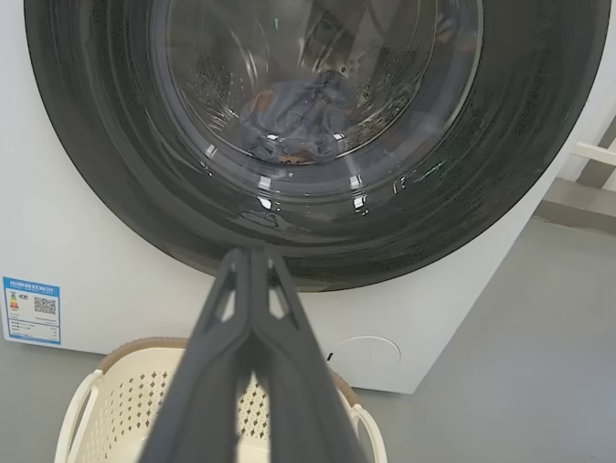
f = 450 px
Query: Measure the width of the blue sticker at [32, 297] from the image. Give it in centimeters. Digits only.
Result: 6.7
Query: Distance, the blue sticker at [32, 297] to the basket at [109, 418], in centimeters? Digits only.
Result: 16.6
